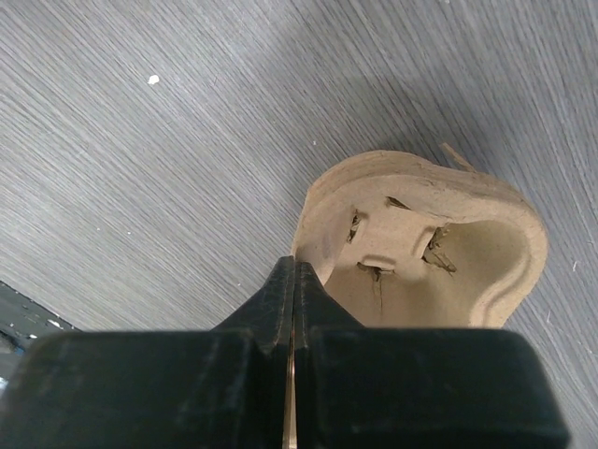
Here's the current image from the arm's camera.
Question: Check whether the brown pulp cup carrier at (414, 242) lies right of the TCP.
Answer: yes

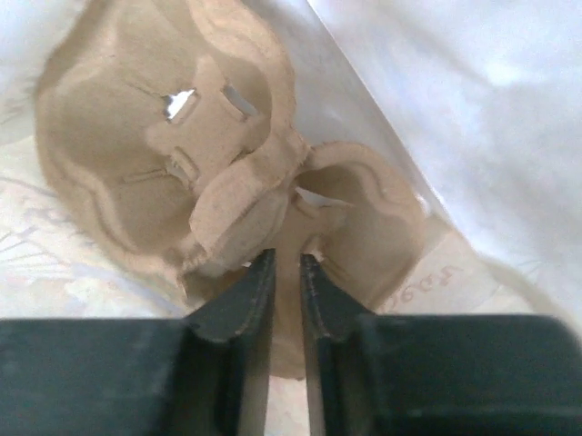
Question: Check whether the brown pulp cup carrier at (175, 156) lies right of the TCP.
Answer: no

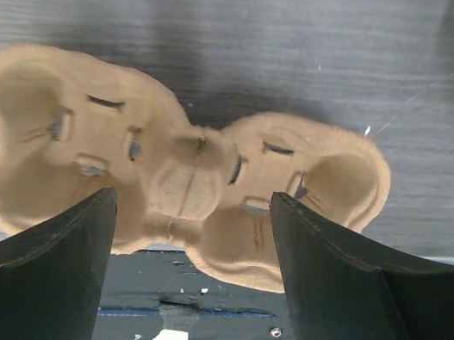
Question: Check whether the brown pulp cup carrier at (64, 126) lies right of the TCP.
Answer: no

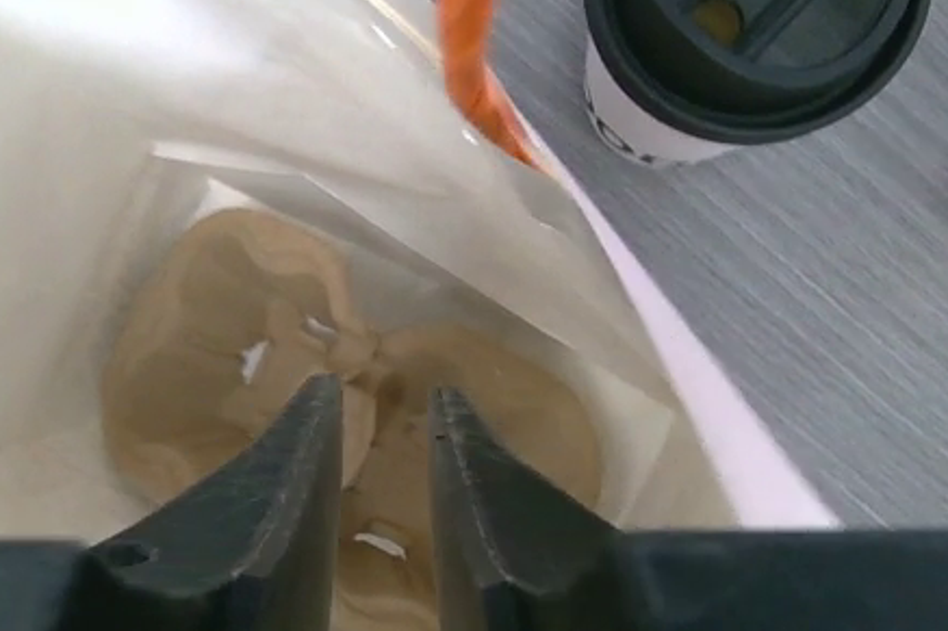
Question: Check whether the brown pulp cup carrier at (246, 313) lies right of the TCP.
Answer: no

